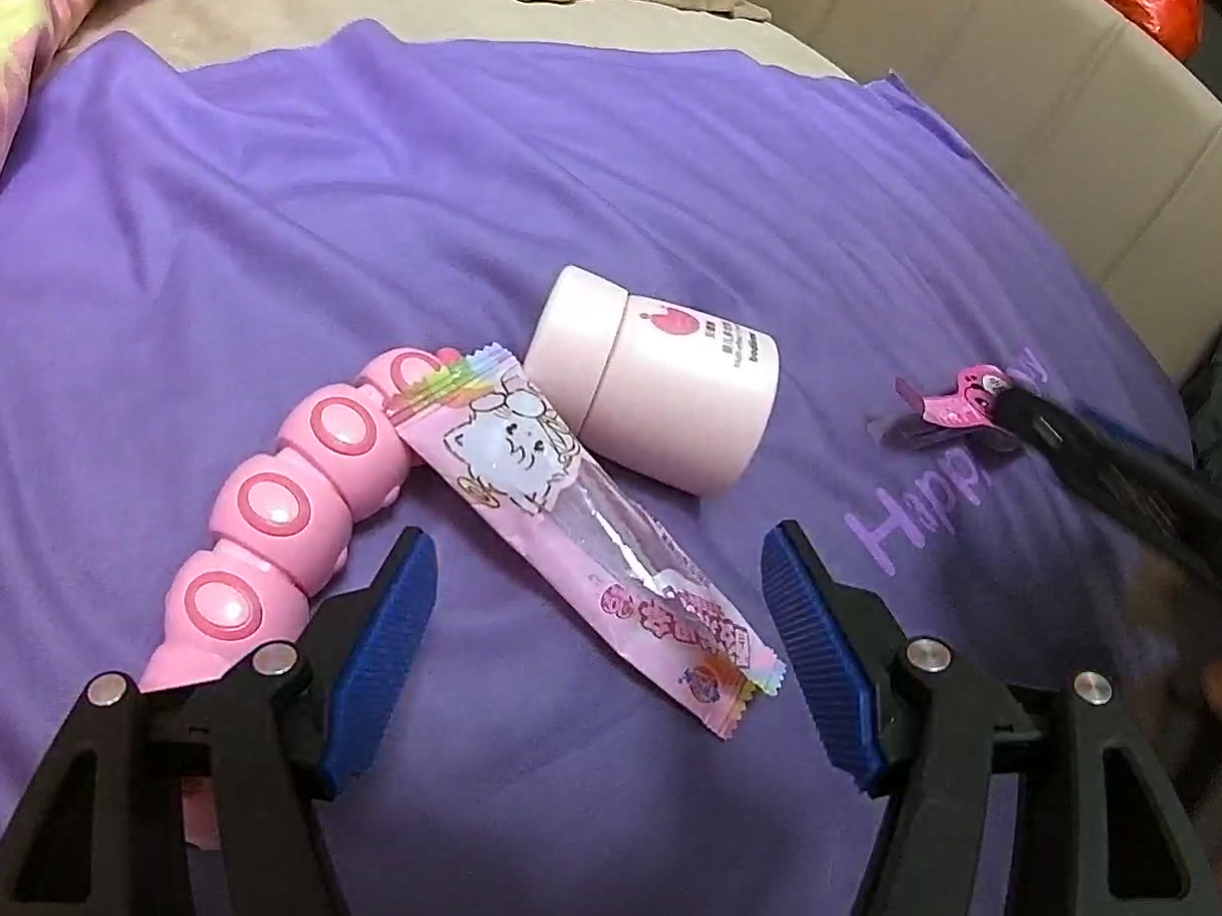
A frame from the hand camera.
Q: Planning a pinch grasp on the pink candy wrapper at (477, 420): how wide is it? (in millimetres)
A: around 28 millimetres
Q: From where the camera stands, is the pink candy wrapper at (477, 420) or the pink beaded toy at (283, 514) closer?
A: the pink beaded toy
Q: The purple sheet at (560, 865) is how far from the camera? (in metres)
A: around 0.10 metres
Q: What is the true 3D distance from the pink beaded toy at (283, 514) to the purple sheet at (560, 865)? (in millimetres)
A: around 96 millimetres
